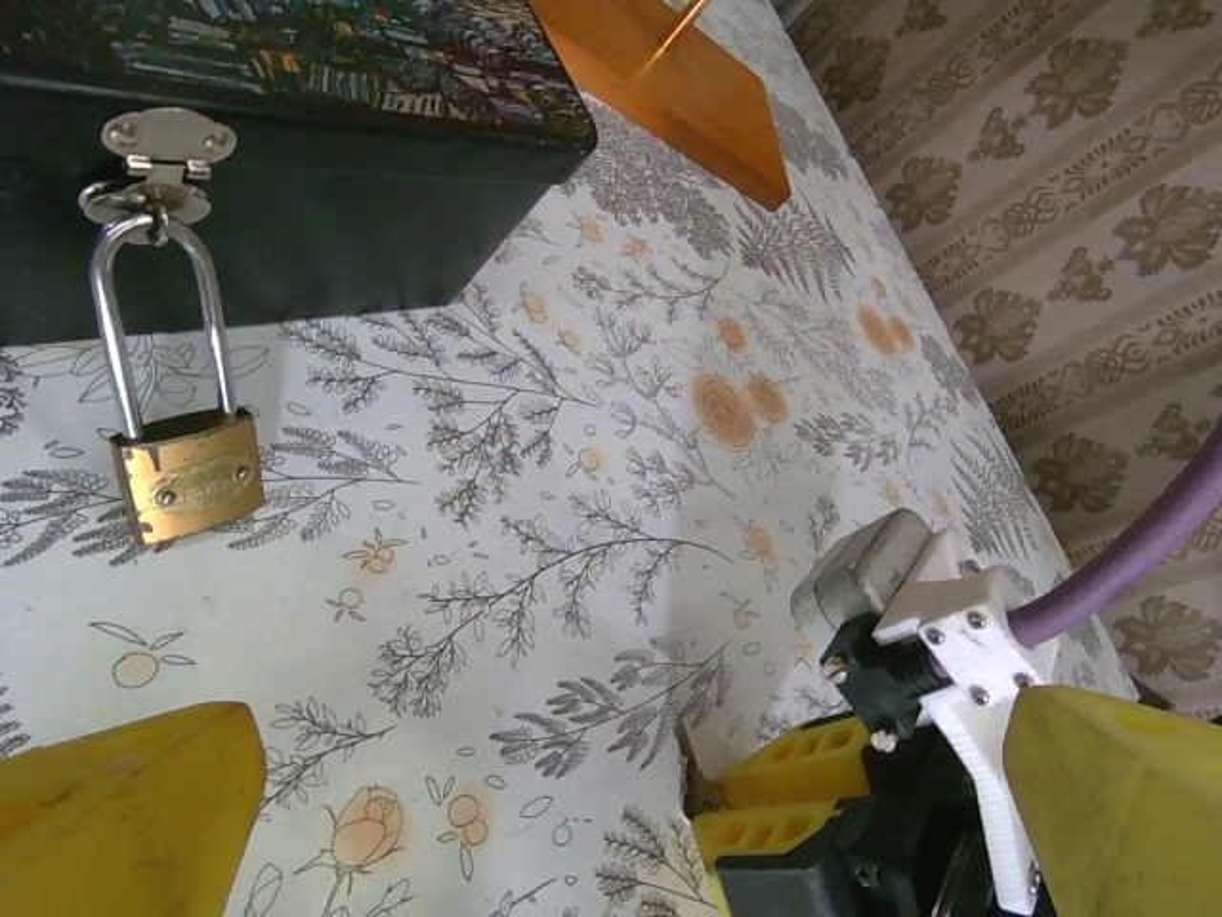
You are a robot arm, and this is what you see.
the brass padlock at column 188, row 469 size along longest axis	0.072 metres.
